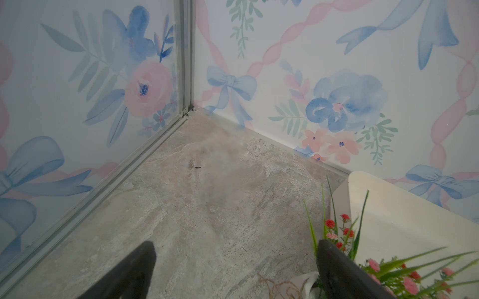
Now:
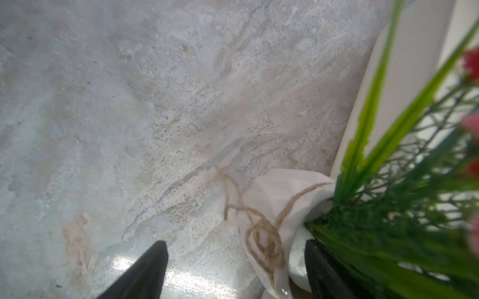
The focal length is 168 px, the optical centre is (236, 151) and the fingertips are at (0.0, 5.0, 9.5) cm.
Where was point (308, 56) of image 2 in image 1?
[297, 209]
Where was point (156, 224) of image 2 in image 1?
out of view
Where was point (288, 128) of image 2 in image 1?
[295, 250]
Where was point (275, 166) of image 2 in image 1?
[292, 276]
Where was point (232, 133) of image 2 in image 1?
[264, 253]
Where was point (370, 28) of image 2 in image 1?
[326, 194]
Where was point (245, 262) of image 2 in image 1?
out of view
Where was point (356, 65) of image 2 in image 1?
[324, 213]
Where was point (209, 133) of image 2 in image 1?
[251, 253]
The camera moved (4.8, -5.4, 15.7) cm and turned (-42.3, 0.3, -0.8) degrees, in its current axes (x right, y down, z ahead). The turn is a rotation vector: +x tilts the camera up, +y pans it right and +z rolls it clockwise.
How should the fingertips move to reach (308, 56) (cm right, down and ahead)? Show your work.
In image 1: (297, 209)
Lens distortion: small, but non-square pixels can throw off triangulation
Estimated depth ~ 18.1 cm
Right of the camera ~ 7.8 cm
Down from the camera ~ -9.7 cm
Offset = (right, down, depth) - fingertips = (7.8, -9.7, 18.1) - (0.0, 5.0, 9.5) = (7.8, -14.7, 8.6) cm
Is that point where the fingertips would close? no
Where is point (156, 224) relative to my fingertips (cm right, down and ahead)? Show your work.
In image 1: out of view, so can't triangulate
Estimated depth ~ 14.6 cm
Right of the camera ~ -7.0 cm
Down from the camera ~ 5.9 cm
Offset = (right, down, depth) - fingertips = (-7.0, 5.9, 14.6) - (0.0, 5.0, 9.5) = (-7.0, 0.9, 5.1) cm
Is that point where the fingertips would close? no
